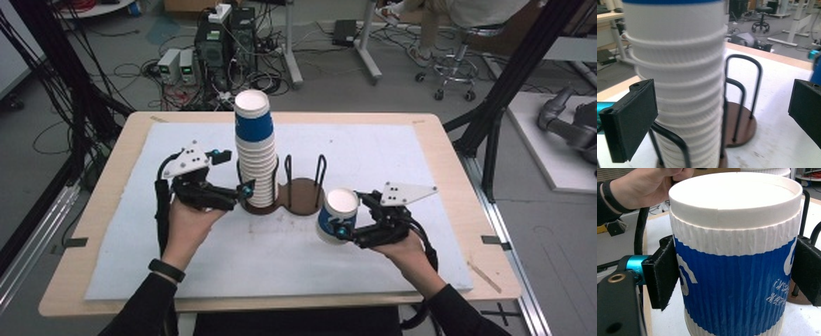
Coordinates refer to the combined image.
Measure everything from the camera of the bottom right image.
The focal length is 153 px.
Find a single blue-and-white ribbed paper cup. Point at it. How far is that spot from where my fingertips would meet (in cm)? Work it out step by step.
Where the fingertips would meet: pixel (732, 260), depth ≈ 11.2 cm
Single blue-and-white ribbed paper cup: pixel (735, 254), depth ≈ 6.4 cm
Ahead = object depth - fingertip depth = 6.4 - 11.2 = -4.8 cm
Right of the fingertips ≈ -0.3 cm
Down from the fingertips ≈ -0.5 cm
Total distance = √(ahead² + right² + down²) = √((-4.8)² + (-0.3)² + (-0.5)²) = 4.8 cm
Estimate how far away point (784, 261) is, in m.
0.074
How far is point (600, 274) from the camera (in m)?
1.329
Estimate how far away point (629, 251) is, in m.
1.544
